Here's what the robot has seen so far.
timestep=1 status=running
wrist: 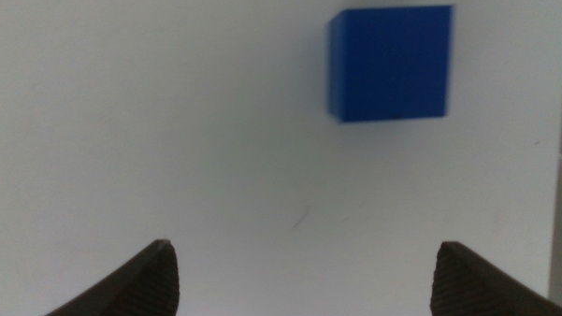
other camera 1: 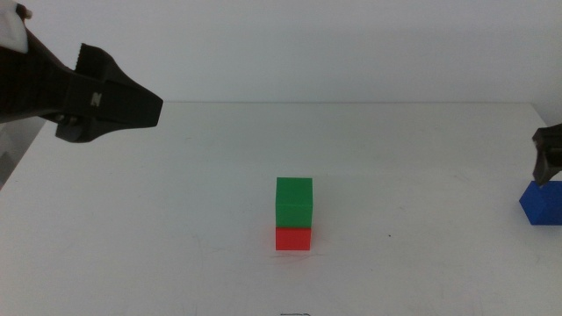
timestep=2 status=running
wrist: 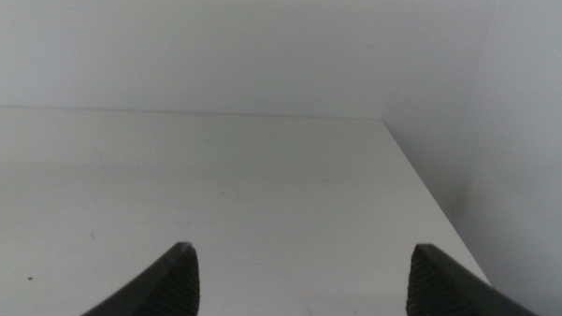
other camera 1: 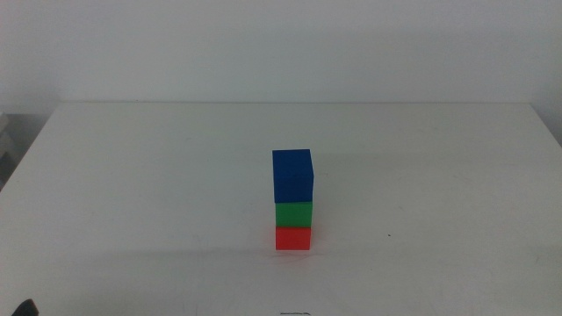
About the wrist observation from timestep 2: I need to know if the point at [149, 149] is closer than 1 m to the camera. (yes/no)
yes
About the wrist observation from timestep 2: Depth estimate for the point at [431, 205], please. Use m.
0.458 m
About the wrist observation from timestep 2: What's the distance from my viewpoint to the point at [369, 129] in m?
0.626 m
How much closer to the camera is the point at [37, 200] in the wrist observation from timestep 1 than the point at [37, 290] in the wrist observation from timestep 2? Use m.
0.061 m
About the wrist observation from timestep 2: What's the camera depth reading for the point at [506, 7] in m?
0.565 m
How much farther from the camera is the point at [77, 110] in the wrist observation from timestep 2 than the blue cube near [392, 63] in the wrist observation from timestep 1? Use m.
0.410 m
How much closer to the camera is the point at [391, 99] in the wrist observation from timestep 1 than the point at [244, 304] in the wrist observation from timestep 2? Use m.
0.119 m
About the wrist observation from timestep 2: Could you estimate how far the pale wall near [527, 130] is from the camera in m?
0.511 m
